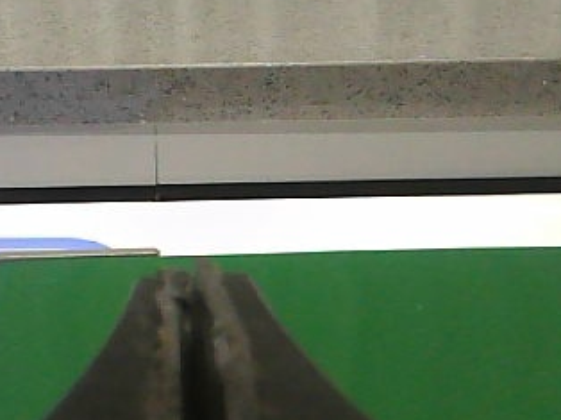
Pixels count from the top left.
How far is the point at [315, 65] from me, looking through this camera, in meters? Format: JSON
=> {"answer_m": 0.537}
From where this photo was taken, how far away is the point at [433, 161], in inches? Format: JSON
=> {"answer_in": 23.1}
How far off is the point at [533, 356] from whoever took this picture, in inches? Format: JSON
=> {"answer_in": 13.0}
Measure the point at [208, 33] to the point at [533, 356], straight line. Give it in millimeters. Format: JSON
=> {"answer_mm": 342}
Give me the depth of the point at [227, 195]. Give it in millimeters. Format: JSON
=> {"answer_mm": 587}
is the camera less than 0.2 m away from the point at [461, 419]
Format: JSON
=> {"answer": false}
